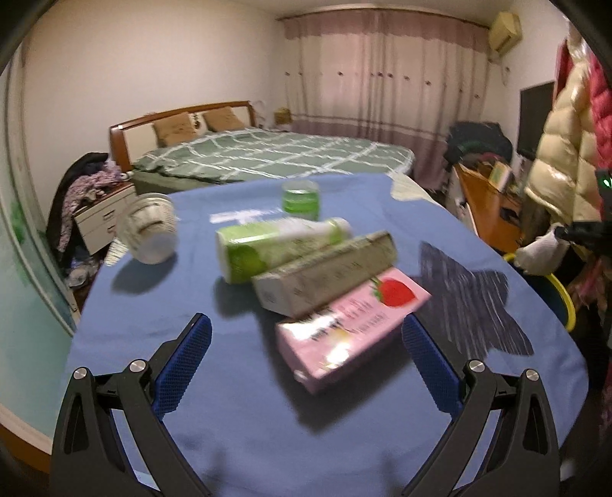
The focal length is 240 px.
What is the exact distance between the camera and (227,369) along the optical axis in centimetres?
16.2

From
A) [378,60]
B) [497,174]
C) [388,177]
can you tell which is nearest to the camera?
[388,177]

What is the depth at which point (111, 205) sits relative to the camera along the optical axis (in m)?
1.343

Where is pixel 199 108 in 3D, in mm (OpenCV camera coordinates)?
(-1161, -1597, 2072)

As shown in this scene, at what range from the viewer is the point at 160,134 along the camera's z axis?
66.88 inches

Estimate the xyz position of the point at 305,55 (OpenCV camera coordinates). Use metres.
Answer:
(0.021, -2.837, 2.511)

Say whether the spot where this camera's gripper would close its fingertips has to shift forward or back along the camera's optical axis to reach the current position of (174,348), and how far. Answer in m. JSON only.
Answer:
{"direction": "back", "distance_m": 0.054}

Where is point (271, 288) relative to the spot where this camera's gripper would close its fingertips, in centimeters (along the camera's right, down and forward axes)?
(-2.4, -0.7, 4.4)

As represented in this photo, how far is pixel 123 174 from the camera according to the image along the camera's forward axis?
4.876 ft

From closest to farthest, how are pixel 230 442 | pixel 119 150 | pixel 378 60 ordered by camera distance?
pixel 230 442
pixel 119 150
pixel 378 60

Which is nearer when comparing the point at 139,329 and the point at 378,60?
the point at 139,329

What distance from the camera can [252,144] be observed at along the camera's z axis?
1990mm

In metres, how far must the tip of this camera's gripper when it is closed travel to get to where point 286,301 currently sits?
0.031

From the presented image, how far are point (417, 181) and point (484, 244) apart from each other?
9.113 ft

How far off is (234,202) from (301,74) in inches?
133.56

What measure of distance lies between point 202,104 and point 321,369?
9.492 feet

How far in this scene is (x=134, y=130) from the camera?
1530mm

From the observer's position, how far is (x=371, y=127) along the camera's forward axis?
105.79 inches

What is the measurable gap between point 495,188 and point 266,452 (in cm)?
193.8

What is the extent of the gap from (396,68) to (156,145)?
2895mm

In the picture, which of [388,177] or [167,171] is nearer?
[388,177]

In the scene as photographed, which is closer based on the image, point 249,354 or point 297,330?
point 297,330

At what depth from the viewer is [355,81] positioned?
245.6 cm

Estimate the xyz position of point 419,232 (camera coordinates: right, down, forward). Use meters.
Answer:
(0.180, -0.031, 0.334)

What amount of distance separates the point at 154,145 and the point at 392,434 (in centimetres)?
250.1

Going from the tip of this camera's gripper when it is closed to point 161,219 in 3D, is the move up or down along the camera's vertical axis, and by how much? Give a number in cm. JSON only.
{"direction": "up", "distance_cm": 7.3}

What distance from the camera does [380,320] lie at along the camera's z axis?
159mm
